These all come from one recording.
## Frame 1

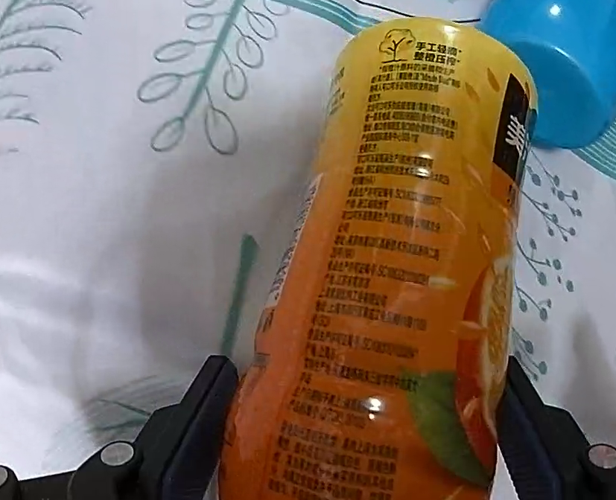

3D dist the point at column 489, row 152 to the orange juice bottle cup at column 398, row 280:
3.8 centimetres
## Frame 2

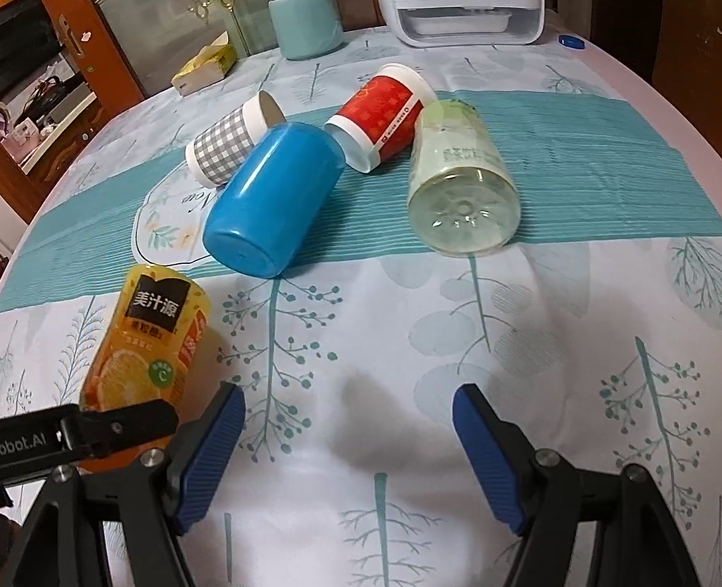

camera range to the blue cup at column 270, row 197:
19.5 centimetres
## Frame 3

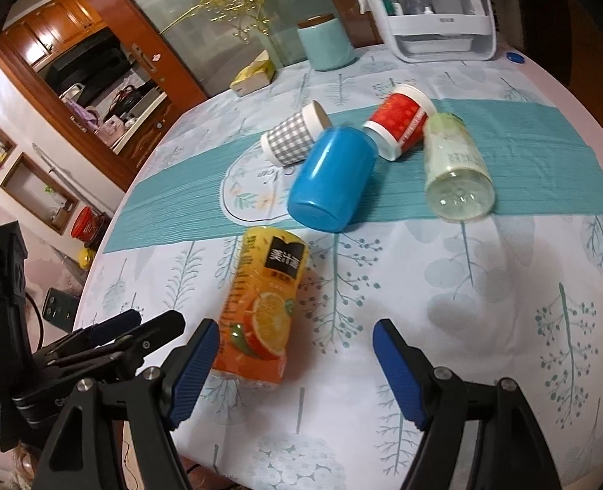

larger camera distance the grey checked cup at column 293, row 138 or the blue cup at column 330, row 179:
the grey checked cup
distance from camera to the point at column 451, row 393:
6.2 centimetres
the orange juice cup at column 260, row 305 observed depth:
18.0 centimetres
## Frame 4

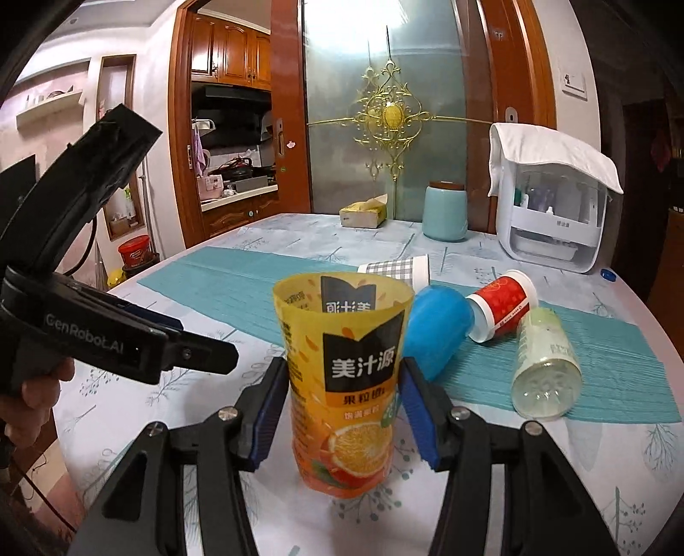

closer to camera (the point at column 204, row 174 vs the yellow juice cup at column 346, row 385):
the yellow juice cup at column 346, row 385
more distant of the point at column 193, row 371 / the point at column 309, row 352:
the point at column 193, row 371
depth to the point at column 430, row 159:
67.4 centimetres
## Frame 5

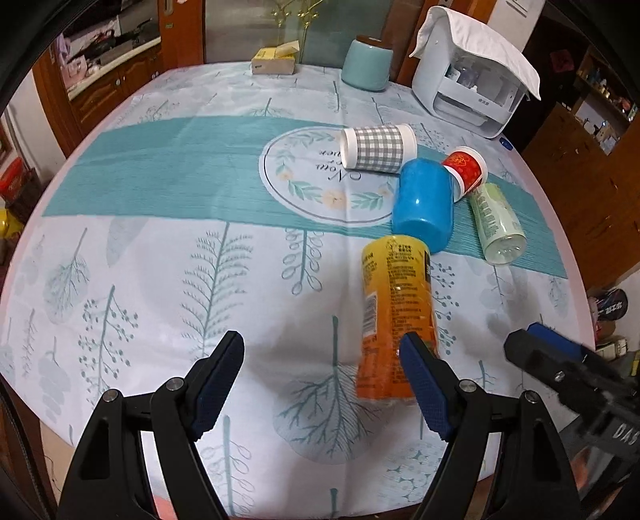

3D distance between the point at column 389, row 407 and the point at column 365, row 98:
55.8 centimetres
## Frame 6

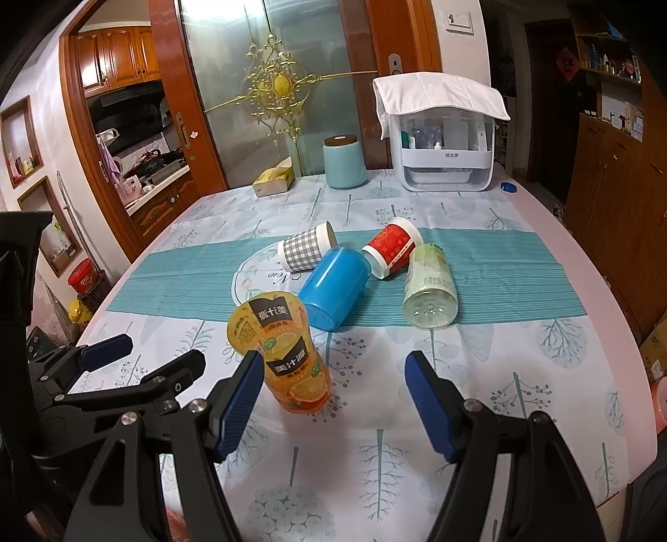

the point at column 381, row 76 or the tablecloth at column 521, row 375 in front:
the tablecloth at column 521, row 375
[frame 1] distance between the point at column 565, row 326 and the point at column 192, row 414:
16.1 centimetres
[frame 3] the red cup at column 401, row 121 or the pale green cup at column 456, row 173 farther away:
the red cup
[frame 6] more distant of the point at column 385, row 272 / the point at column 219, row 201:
the point at column 219, row 201
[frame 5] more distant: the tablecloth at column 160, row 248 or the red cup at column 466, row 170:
the red cup
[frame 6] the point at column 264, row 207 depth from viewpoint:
64.5 centimetres
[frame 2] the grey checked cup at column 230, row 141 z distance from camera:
24.9 centimetres
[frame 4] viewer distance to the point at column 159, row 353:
7.5 centimetres
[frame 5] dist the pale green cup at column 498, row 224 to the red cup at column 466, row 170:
8.6 centimetres
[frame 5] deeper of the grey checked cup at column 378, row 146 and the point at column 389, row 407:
the grey checked cup at column 378, row 146
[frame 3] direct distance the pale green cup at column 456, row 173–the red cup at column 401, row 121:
10.1 centimetres
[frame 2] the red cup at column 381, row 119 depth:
22.8 centimetres
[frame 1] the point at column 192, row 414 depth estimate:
9.0 centimetres
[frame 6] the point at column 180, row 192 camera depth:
155.7 centimetres
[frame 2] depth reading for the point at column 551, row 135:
26.2 centimetres
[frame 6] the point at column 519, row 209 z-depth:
47.4 centimetres
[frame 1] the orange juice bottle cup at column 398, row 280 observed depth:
8.3 centimetres
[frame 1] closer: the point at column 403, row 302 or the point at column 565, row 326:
the point at column 403, row 302
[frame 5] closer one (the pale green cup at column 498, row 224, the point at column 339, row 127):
the pale green cup at column 498, row 224
